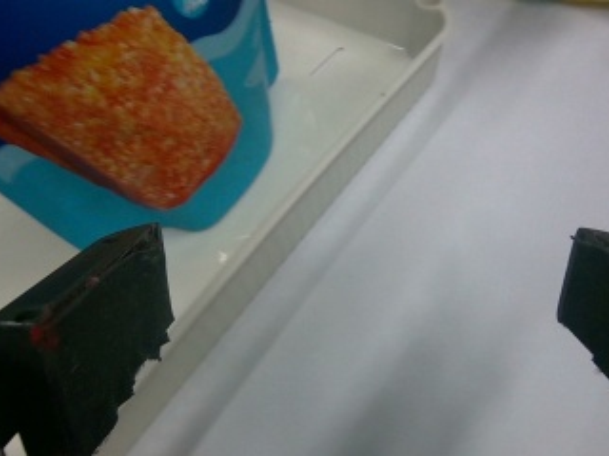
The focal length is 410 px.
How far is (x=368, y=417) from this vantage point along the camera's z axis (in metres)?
0.166

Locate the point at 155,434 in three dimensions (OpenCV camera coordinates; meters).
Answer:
(-0.062, 0.086, 0.174)

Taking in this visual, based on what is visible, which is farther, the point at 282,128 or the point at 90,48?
the point at 282,128

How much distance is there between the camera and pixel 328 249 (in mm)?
207

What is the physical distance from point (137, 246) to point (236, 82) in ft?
0.413

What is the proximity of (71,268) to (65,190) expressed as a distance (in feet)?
0.362

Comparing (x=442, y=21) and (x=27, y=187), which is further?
(x=442, y=21)

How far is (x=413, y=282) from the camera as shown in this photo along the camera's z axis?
193 millimetres

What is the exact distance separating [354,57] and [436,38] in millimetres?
67

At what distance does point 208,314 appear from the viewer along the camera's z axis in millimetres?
168

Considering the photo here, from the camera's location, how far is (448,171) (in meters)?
0.222

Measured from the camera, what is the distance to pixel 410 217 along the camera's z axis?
0.690ft

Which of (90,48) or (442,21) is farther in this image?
(442,21)

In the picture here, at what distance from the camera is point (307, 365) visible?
0.180 meters

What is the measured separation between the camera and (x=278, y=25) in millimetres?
301

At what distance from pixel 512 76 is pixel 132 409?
0.272 m

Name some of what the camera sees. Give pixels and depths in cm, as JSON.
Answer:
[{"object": "bag", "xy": [103, 122], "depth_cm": 15.3}]

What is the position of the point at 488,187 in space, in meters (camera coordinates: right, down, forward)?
(0.097, -0.022, 0.213)
